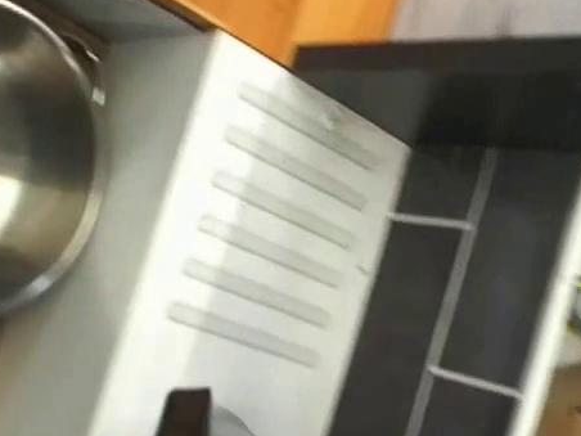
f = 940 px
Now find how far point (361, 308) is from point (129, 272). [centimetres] 11.1 cm
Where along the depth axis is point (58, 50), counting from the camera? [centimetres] 38.8 cm
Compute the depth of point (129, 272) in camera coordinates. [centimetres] 36.6 cm
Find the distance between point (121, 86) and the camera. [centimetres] 41.3 cm
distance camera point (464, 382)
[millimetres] 375 mm
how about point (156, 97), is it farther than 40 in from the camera no
